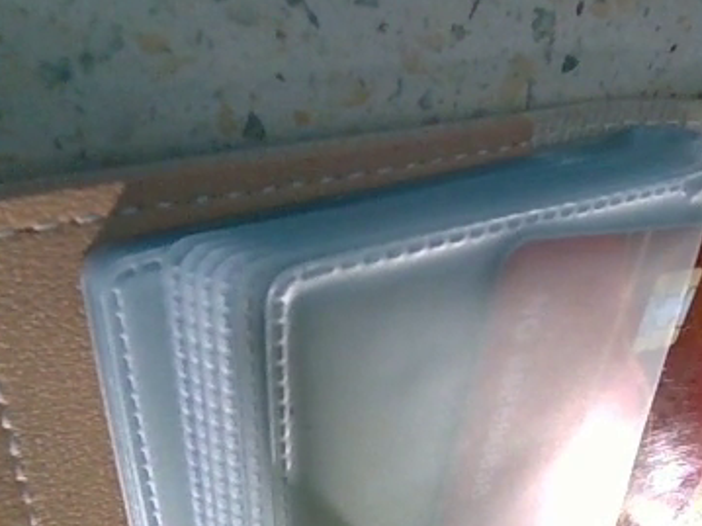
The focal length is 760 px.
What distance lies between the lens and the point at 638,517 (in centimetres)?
11.0

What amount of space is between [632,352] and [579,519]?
0.088 feet

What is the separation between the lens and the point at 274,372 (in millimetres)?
64

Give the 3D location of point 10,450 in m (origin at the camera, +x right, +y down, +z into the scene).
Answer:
(-0.030, 0.017, 0.070)

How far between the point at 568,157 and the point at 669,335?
2.5cm

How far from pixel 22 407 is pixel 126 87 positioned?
29mm

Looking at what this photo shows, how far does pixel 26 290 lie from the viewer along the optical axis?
0.064 meters

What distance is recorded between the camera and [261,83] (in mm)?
71

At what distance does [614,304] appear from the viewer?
0.264ft

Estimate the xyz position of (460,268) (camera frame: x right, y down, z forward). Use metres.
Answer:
(0.010, 0.001, 0.068)

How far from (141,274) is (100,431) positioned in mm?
18

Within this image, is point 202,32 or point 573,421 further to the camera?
point 573,421

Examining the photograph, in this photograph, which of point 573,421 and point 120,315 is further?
point 573,421

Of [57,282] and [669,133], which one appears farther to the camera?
[669,133]

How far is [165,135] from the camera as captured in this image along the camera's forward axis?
0.226ft

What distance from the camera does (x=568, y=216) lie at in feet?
0.236

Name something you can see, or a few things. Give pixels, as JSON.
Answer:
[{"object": "clear sleeves", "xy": [392, 384]}]

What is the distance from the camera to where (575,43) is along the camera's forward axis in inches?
3.33
